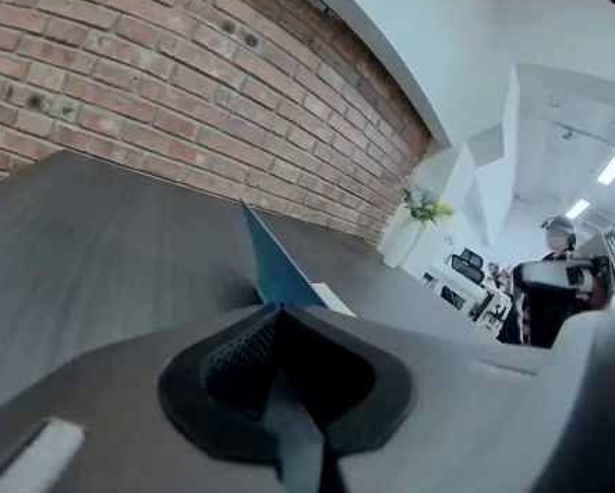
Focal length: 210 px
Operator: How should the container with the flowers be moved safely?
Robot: It should be gripped firmly around its body and kept upright, so that it does not tip over and the flowers are not crushed.
Operator: Estimate the camera's range to the point at (x=179, y=282). A rough figure will do.
Robot: 23 cm
Operator: Determine whether the brick wall near (x=135, y=62) is positioned at a distance of less than 20 cm from the camera.
Robot: nope
Operator: Please report the distance between the lens and the point at (x=193, y=253). A rough figure will do.
Robot: 29 cm
Operator: Ranking the point at (x=276, y=179) and the point at (x=398, y=228) by distance from the camera, which comes out farther?
Robot: the point at (x=398, y=228)
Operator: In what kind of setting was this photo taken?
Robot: The photo was taken indoors, in what appears to be an office or workspace.
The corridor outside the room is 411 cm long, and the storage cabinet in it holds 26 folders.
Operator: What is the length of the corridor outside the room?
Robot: The corridor outside the room is 411 cm long.
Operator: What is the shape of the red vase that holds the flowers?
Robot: The vase holding the flowers is white rather than red, and it is tall and narrow.
